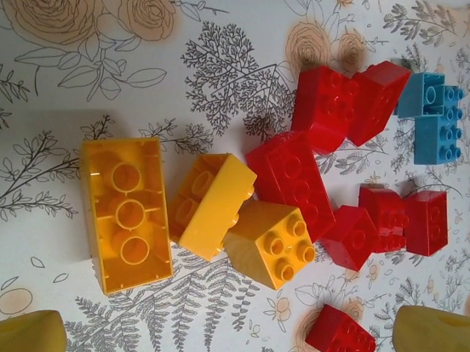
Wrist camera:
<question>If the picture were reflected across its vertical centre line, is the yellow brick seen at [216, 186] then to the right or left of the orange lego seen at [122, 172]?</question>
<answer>Left.</answer>
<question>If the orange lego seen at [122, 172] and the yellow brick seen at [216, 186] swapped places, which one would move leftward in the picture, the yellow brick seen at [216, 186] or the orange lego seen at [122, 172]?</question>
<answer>The yellow brick.</answer>
